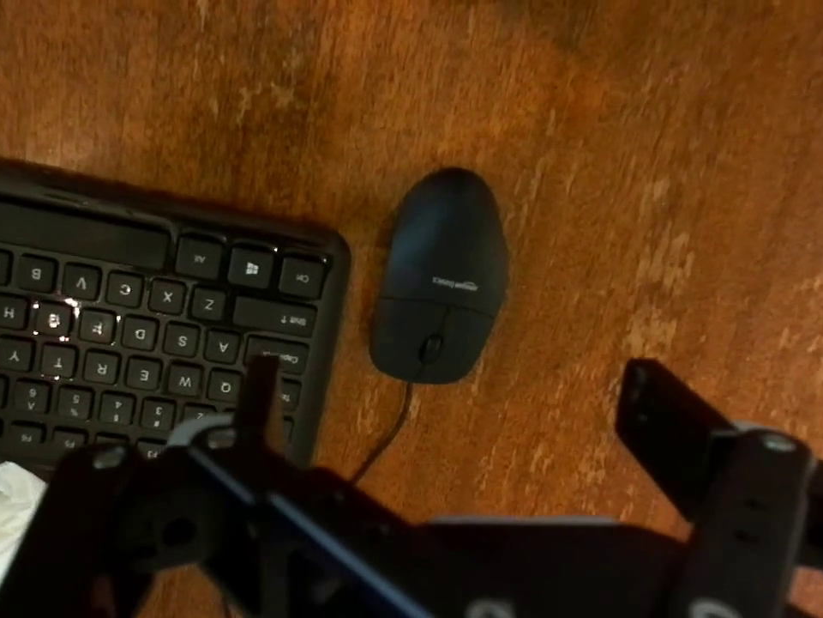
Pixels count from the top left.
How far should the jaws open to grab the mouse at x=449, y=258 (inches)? Roughly 2.3 in.
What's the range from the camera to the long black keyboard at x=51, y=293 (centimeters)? Roughly 27.8 cm.
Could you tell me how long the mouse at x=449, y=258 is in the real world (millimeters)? Roughly 105 mm.
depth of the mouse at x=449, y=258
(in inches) Roughly 11.3 in.
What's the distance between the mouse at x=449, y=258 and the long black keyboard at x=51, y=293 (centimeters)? Roughly 17.9 cm.
